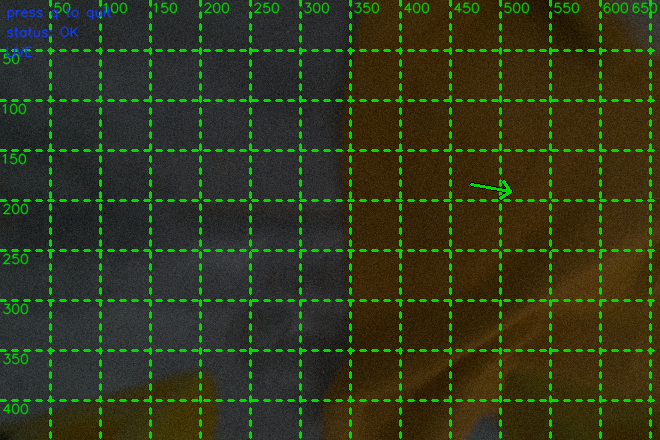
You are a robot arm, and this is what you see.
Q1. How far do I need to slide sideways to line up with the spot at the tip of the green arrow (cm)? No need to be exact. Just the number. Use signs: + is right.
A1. +7

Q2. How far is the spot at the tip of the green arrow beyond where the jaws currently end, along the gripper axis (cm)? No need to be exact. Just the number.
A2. 12

